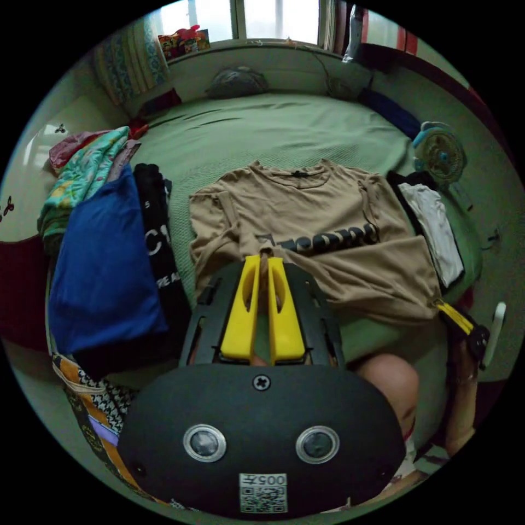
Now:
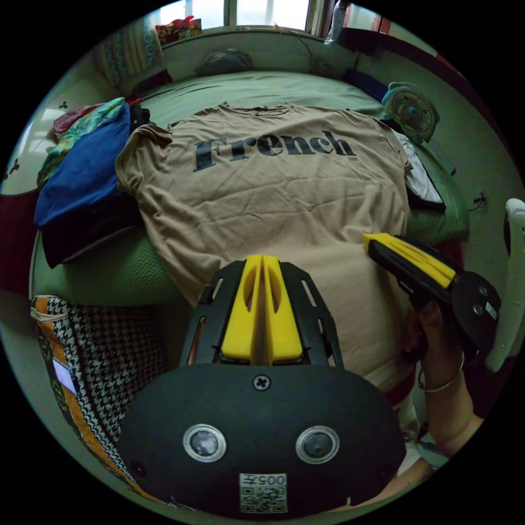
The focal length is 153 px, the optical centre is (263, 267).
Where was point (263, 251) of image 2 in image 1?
hidden
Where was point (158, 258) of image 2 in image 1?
hidden
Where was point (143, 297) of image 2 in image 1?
hidden
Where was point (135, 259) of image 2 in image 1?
hidden
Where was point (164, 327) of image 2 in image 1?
hidden
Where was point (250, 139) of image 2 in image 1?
[300, 240]
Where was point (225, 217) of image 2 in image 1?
hidden
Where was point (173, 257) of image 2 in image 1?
hidden
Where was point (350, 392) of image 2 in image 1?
on the gripper
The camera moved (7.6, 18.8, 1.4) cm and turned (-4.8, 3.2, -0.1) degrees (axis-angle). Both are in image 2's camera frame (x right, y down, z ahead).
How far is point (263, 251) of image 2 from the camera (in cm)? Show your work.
Same point in image 1: hidden, so can't triangulate
Estimated depth ≈ 21.1 cm
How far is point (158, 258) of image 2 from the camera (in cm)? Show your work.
Same point in image 1: hidden, so can't triangulate
Estimated depth ≈ 20.6 cm
